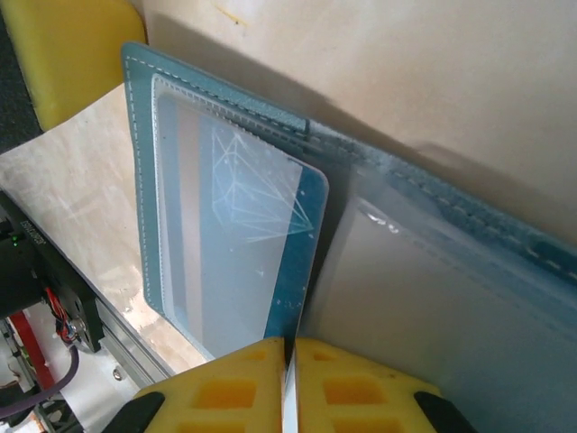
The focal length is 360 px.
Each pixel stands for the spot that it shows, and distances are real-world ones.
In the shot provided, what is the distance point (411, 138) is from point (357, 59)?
1.7 centimetres

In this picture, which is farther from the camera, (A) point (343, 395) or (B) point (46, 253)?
(B) point (46, 253)

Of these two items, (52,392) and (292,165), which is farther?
(52,392)

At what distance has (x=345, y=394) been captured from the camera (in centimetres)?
7.1

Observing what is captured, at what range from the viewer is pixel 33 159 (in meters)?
0.231

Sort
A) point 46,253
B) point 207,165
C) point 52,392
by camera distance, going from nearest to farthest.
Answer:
point 207,165
point 46,253
point 52,392

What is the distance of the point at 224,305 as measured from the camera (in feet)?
0.356

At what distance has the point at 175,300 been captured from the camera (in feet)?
0.441

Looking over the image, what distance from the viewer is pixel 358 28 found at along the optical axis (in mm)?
61

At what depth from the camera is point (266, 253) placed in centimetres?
8.6

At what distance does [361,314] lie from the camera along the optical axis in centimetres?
7.4

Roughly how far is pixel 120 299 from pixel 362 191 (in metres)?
0.195

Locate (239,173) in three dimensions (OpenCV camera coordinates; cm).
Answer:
(-1.1, -1.1, 8.3)

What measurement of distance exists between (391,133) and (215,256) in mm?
61

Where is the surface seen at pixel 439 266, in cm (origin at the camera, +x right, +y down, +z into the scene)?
(2.6, 0.8, 6.0)

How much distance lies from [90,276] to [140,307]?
0.072 metres

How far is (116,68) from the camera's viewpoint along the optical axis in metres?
0.092

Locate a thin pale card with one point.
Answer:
[287,397]
